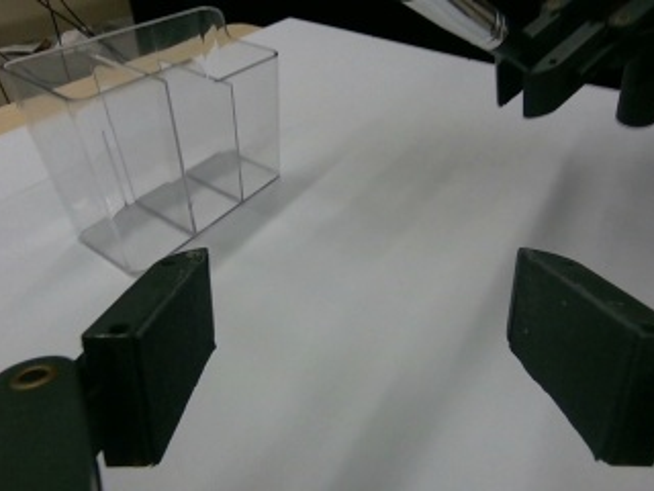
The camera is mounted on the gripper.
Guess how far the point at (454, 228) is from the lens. 28.7 centimeters
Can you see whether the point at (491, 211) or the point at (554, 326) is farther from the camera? the point at (491, 211)
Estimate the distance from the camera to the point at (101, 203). 21.5 centimeters
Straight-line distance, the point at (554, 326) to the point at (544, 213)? 24.9 centimeters
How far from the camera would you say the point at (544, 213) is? 30.2 centimeters
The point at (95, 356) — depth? 6.4 centimeters
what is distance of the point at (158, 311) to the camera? 7.1 centimeters
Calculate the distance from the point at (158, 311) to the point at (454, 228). 24.3 centimeters
